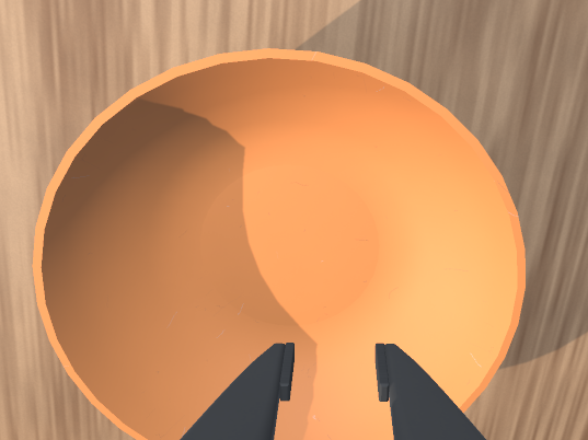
how far from the bowl at (275, 245) are the gripper tips right now
Answer in cm. Number only. Answer: 9.8
how far from the surface at (521, 423) are the gripper tips right now
Answer in cm. Number only. Answer: 17.8
